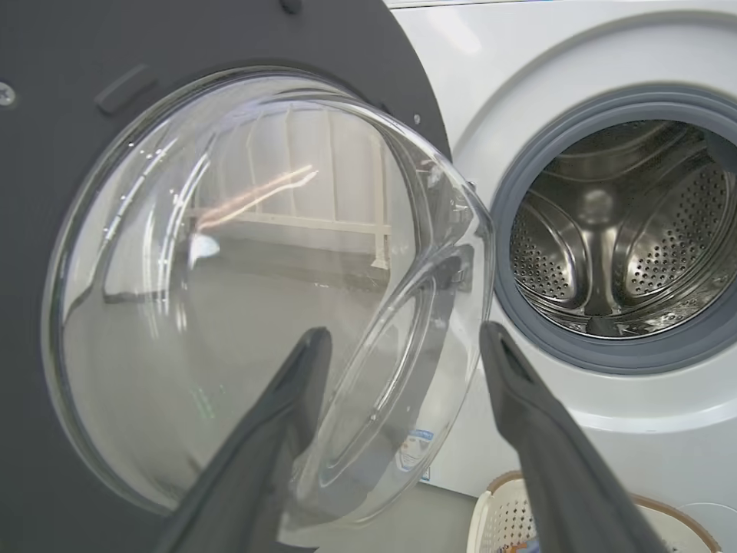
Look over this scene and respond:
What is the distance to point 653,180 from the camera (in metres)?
0.581

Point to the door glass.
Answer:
(231,268)

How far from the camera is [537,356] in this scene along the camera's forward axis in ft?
1.558

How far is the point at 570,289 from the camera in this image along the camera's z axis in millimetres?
714

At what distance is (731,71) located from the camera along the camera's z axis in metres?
0.294

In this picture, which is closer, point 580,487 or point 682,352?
point 580,487

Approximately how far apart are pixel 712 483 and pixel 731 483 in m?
0.021

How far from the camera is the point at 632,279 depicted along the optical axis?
66.6cm

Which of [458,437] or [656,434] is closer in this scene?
[656,434]

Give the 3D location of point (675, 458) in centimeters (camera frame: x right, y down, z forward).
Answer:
(38.3, 23.0, 43.0)

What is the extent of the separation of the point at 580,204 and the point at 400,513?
1.991 ft

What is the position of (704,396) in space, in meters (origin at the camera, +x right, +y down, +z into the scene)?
(0.399, 0.145, 0.405)

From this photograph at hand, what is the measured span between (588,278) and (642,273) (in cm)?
9.5

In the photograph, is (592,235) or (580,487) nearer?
(580,487)

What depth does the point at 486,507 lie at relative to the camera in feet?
1.519

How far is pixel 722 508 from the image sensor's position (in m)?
0.427

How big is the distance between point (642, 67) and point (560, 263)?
436mm

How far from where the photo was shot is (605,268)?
0.677m
